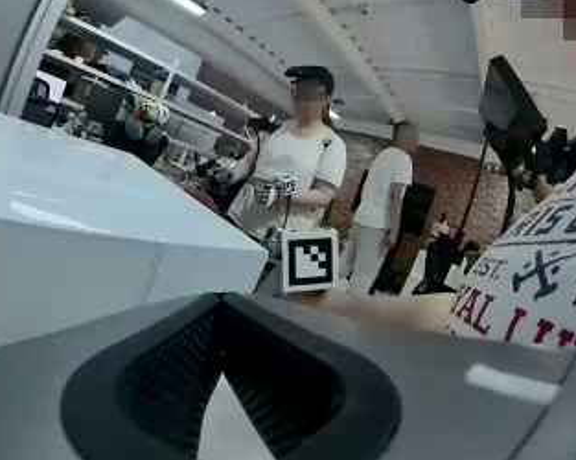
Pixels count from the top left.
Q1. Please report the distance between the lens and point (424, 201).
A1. 163.9 in.

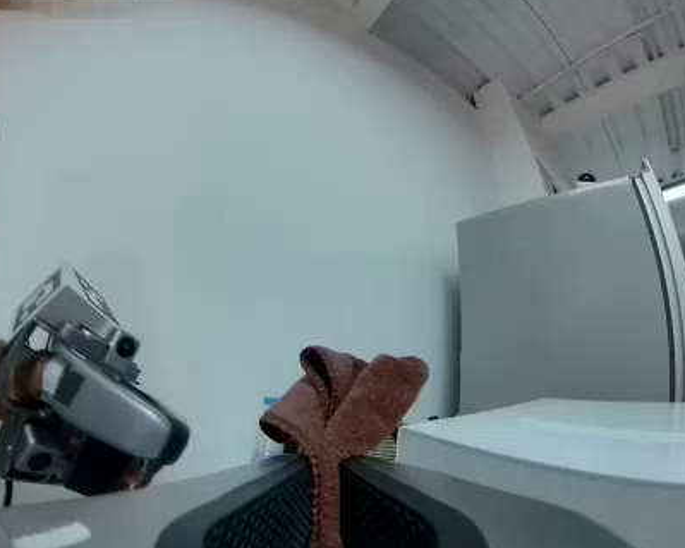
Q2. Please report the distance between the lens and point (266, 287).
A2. 22.7 in.

